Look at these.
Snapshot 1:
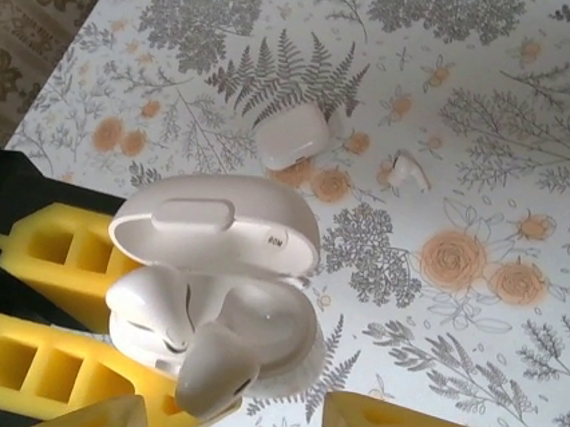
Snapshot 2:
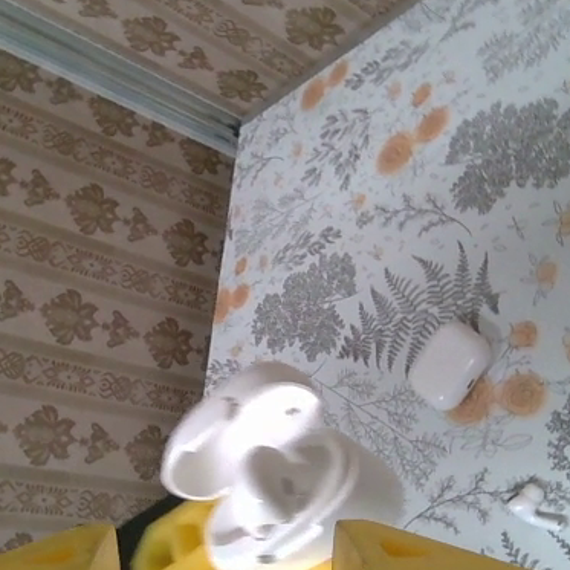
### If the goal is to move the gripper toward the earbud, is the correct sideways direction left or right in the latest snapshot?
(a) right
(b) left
a

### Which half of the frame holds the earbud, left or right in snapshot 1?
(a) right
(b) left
b

